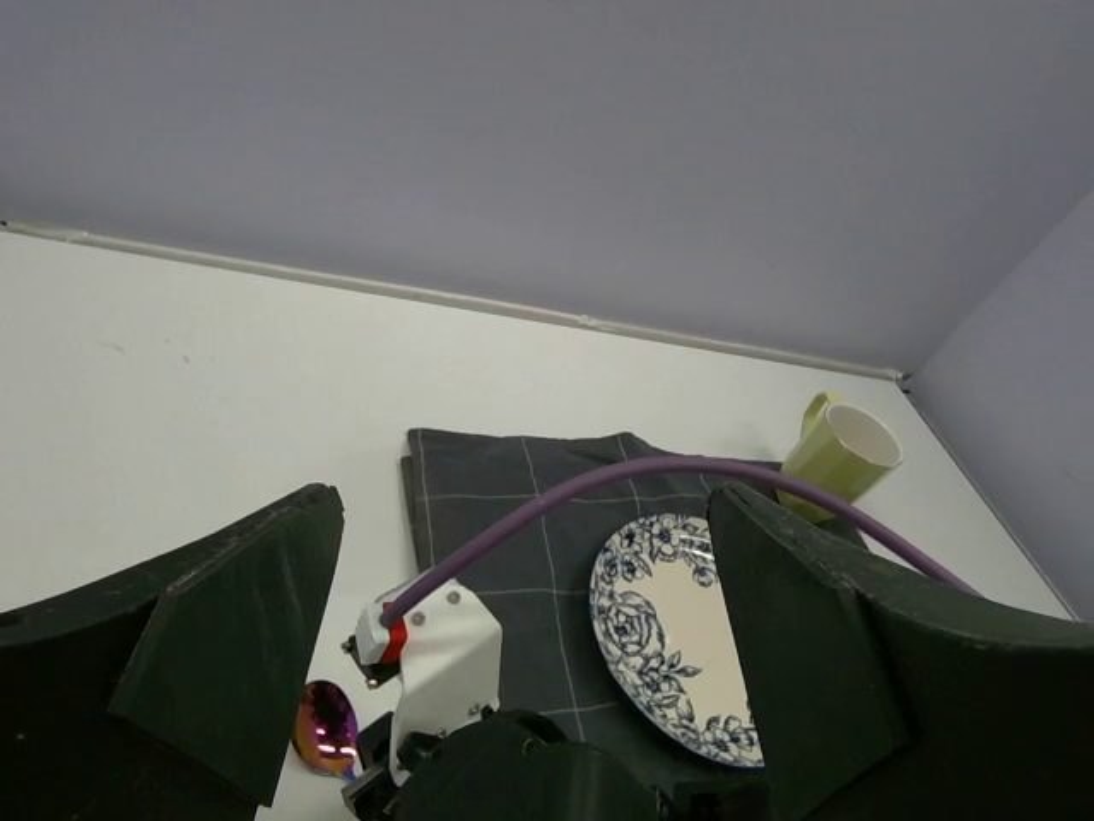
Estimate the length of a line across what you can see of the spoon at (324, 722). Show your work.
Actual size ≈ 5.0 cm
Opposite edges: (324, 681), (324, 773)
Size in pixels = 773 − 681 = 92 px
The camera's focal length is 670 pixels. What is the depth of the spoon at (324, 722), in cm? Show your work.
Depth = focal length × actual size ÷ size in pixels = 670 × 5.0 ÷ 92 = 36.4 cm
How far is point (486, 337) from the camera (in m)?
0.719
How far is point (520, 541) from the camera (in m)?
0.532
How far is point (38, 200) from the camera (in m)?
0.617
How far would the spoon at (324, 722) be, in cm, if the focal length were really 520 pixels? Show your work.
Depth = focal length × actual size ÷ size in pixels = 520 × 5.0 ÷ 92 = 28.3 cm
